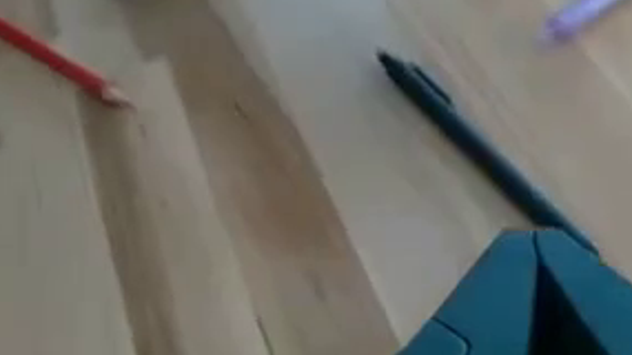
Prompt: Tell me whether the point at <41, 265> is closer to the camera than the point at <469, 307>.
Response: Nope

Prompt: Tell me whether the point at <522, 336> is closer to the camera than the point at <442, 147>.
Response: Yep

Prompt: Tell me whether the point at <260, 98> is closer to the camera than the point at <537, 245>.
Response: Nope

Prompt: Kindly provide the distance between the point at <469, 307> and the point at <442, 147>.
Response: 0.236 meters

Prompt: How far away does the point at <426, 107> sit from the point where this was shot?
Response: 0.317 meters

Prompt: Could you work out the distance between the point at <426, 107> and the point at <260, 98>?
Response: 0.079 meters

Prompt: Measure the straight-line distance from the point at <537, 245> to the point at <522, 336>.
Response: 0.028 meters

